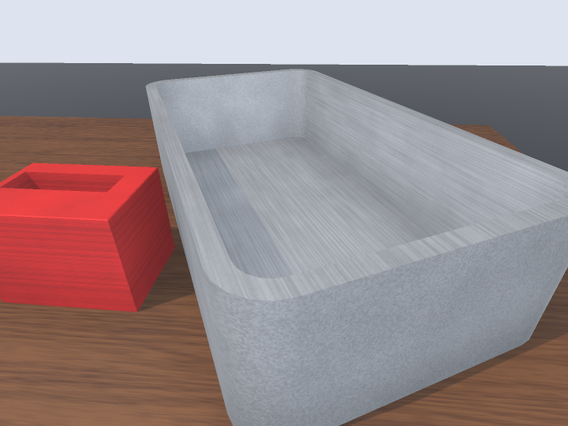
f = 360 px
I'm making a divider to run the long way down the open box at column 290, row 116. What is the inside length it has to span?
29.2 centimeters
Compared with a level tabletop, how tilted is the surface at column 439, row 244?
0 deg
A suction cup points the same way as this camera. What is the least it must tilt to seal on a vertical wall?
32 deg
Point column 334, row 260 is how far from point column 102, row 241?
13.2 centimeters
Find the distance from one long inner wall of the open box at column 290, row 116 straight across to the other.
15.2 centimeters
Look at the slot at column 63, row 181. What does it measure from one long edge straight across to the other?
2.1 centimeters
